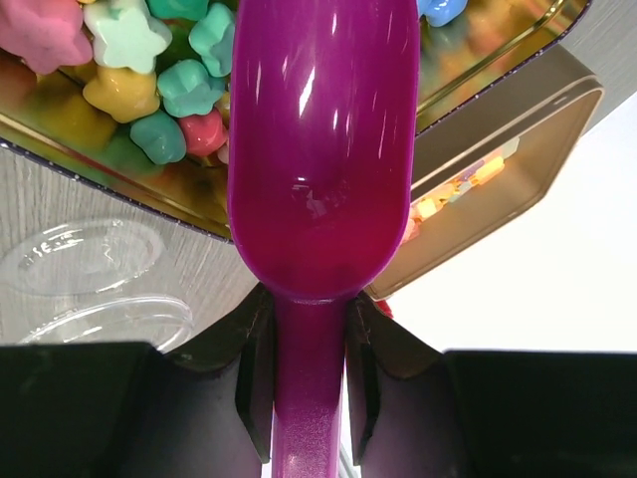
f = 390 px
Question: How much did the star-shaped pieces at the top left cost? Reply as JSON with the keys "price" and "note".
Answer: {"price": null, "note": "can't tell the price from the photo"}

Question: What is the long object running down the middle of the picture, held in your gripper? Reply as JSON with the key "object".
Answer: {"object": "purple scoop"}

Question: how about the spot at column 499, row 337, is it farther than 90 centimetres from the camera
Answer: No.

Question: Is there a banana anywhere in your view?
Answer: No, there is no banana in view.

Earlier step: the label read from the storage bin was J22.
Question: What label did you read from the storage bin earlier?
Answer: It was J22.

